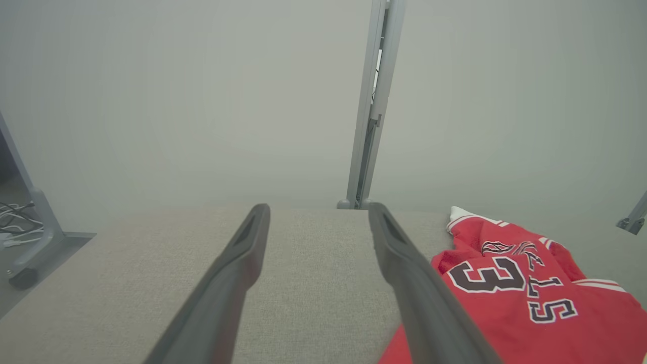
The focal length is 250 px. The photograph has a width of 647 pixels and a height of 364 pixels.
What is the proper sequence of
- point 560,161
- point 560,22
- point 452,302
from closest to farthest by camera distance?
point 452,302
point 560,22
point 560,161

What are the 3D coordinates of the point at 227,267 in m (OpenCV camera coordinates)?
(-0.028, 0.026, 0.073)

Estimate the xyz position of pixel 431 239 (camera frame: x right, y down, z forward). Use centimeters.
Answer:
(17.7, 10.1, 40.6)

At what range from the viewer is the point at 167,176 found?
2.407 feet

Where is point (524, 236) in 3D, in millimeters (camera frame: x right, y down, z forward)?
(296, 87, 358)

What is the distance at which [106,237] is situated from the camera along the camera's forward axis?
1.263 feet

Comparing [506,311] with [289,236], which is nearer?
[506,311]

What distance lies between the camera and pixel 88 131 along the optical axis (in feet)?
2.17

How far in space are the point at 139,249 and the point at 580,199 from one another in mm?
1212

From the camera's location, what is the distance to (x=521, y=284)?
25.6cm

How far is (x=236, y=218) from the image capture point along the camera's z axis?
439 millimetres

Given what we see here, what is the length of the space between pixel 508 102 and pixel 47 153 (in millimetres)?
1310

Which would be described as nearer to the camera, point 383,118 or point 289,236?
point 289,236

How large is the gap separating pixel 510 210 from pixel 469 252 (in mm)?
655

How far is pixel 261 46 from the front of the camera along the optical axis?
587 millimetres

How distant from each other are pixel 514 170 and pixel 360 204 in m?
0.48

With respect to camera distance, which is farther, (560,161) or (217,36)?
(560,161)

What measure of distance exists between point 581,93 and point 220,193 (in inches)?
42.09

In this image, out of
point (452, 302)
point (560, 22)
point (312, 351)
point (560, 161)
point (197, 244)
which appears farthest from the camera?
point (560, 161)

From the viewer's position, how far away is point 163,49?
1.902ft

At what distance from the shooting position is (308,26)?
572 millimetres

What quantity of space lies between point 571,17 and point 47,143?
142.7 centimetres

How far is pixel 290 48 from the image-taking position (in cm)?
59.1
